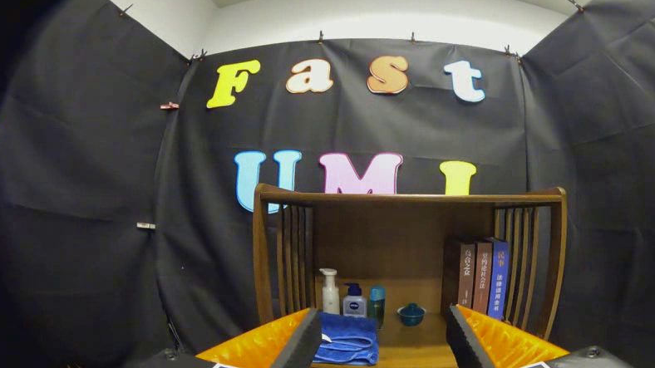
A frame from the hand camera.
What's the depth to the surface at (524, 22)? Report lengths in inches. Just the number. 46.4
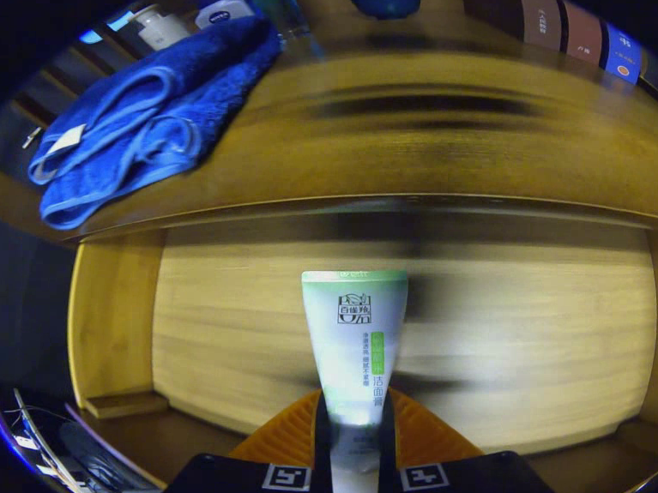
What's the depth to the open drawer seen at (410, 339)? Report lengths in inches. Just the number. 6.5
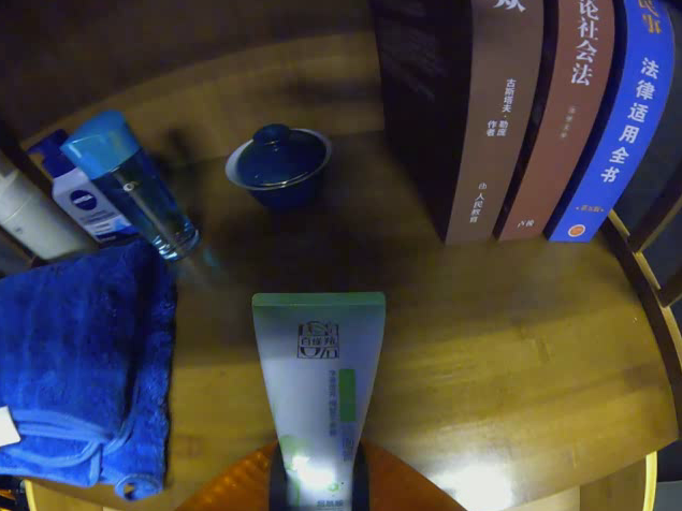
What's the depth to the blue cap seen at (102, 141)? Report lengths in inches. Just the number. 6.0
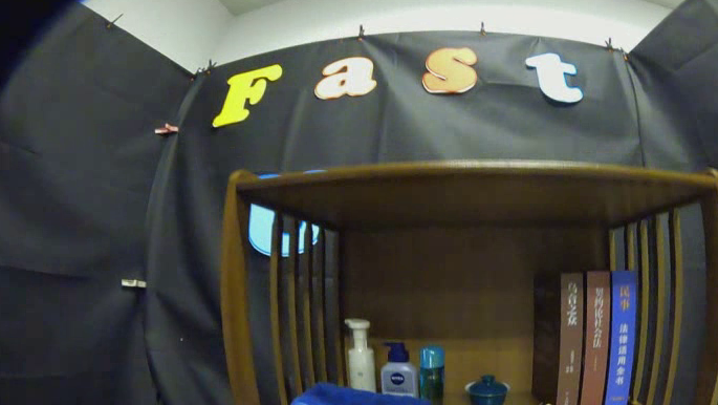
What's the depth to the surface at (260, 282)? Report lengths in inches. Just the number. 40.8
